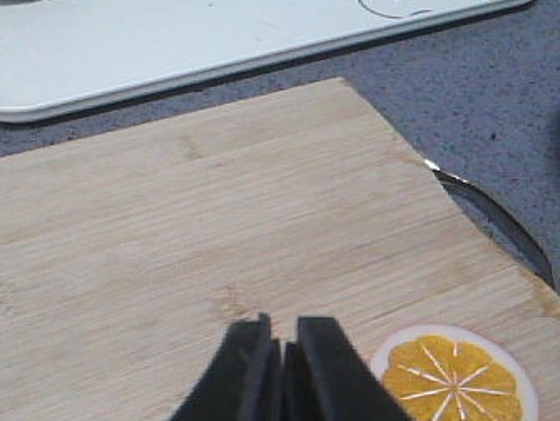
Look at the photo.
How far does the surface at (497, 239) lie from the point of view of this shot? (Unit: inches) Approximately 14.4in.
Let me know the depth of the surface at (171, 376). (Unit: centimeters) Depth: 28.9cm.
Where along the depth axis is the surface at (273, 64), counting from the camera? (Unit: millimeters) That's 459mm.
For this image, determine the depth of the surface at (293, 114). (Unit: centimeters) 40.3cm or so.
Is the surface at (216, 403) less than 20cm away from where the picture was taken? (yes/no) Yes
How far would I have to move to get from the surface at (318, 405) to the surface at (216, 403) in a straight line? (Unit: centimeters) I'd say 1.2cm.
